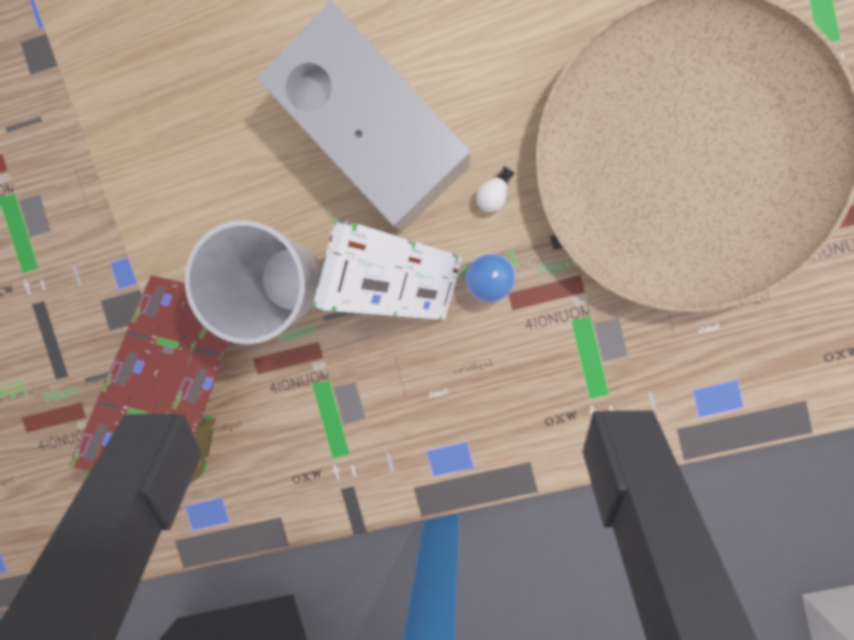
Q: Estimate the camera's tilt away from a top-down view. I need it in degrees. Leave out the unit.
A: 7
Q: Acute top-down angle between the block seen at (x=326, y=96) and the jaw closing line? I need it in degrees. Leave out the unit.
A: 47
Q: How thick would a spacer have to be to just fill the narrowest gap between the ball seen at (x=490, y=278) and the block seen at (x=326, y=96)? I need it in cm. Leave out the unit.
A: 6.0
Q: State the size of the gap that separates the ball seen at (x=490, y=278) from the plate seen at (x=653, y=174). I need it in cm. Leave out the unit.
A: 4.1
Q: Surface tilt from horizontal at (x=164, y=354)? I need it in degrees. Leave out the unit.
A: 24
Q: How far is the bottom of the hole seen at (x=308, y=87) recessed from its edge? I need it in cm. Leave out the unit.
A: 1.7
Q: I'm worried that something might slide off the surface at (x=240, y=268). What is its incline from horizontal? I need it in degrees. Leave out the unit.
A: 83
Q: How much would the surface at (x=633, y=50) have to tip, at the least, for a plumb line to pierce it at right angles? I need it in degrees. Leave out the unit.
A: 24
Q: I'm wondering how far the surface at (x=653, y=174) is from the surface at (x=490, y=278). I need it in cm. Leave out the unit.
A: 16.0
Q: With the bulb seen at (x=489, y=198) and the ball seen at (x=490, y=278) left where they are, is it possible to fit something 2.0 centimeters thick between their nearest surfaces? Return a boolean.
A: True
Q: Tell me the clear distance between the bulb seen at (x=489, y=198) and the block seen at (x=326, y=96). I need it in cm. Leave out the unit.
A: 1.9
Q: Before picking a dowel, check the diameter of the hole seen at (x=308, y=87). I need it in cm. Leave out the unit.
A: 3.5
